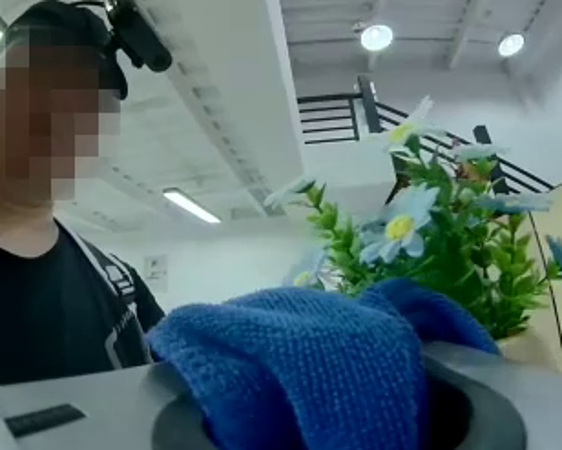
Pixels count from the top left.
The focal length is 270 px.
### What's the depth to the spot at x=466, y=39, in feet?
~13.2 feet

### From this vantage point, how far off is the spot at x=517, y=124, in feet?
~13.9 feet

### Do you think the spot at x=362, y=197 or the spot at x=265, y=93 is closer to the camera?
the spot at x=265, y=93

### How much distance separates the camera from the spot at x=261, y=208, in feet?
~15.0 feet

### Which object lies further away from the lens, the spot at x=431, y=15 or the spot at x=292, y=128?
the spot at x=431, y=15

